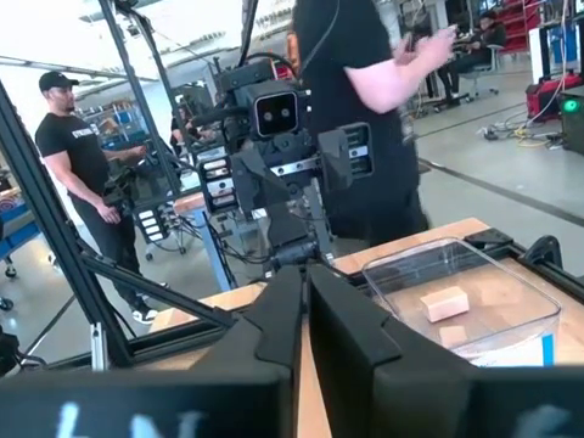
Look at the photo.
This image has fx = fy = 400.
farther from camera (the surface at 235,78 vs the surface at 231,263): surface at 231,263
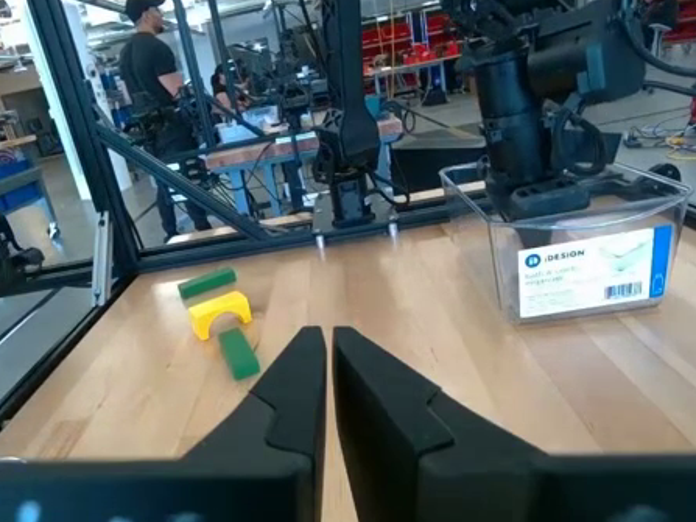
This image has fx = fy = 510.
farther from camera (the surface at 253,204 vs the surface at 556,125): surface at 253,204
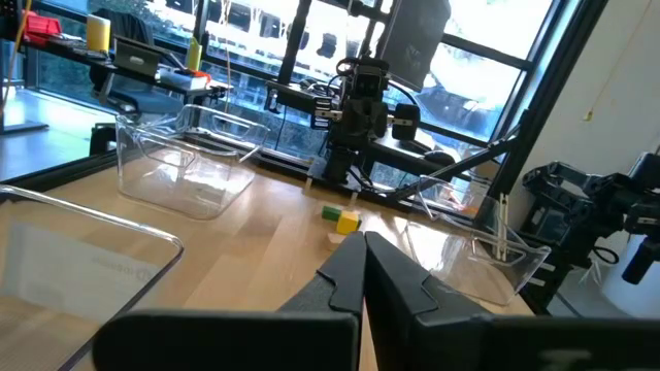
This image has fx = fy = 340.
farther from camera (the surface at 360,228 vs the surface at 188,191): surface at 360,228
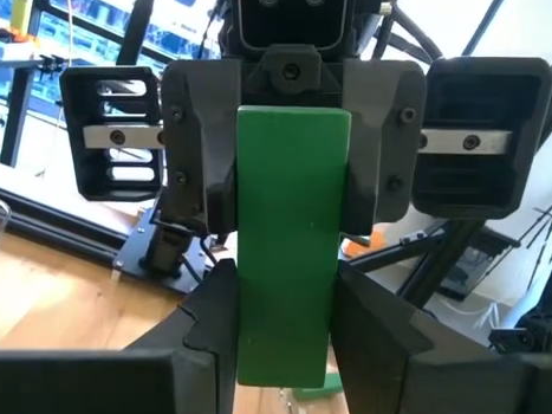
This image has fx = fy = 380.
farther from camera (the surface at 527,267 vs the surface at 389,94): surface at 527,267
